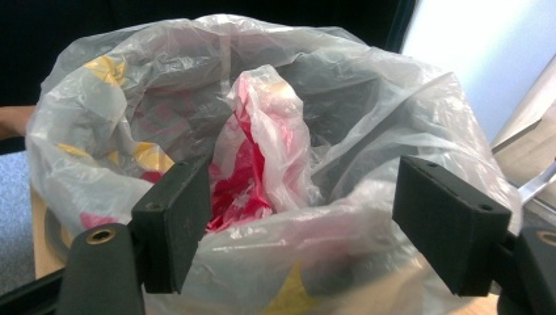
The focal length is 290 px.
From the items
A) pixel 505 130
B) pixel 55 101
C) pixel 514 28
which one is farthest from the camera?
pixel 505 130

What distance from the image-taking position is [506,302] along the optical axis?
0.215 ft

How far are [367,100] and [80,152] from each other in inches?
8.72

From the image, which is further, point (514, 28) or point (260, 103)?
point (514, 28)

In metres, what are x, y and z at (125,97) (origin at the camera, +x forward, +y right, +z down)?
(0.218, -0.117, -0.046)

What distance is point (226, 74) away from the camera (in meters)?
0.276

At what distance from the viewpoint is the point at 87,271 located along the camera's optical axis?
5.4 centimetres

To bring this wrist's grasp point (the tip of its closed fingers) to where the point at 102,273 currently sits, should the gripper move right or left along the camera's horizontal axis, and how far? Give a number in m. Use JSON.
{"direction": "left", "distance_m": 0.042}

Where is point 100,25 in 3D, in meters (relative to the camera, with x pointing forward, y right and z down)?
(1.056, -0.660, -0.491)

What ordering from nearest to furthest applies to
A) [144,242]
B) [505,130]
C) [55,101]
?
[144,242] → [55,101] → [505,130]

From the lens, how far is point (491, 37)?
1.397m

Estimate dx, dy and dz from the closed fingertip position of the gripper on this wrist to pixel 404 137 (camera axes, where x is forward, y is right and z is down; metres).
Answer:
(0.097, 0.085, -0.021)

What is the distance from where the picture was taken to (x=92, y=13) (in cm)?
102.1

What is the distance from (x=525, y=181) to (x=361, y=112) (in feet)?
5.813

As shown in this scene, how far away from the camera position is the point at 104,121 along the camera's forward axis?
0.624ft

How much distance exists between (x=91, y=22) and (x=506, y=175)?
2.080 m

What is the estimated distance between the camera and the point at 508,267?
0.065 metres

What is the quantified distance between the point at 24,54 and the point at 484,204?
1.335 metres

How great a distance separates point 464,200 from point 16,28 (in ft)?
4.273

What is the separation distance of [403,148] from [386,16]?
5.184ft

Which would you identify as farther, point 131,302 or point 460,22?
point 460,22

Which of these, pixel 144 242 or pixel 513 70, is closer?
pixel 144 242

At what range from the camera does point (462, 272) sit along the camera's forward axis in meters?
0.073

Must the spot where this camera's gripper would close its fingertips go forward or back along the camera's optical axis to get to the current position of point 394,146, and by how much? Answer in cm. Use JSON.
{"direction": "forward", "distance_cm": 10.2}

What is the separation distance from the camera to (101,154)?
19.5cm

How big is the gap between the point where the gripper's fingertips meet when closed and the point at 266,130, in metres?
0.095

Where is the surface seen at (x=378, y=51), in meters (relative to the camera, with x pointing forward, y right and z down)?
(0.247, 0.088, -0.091)
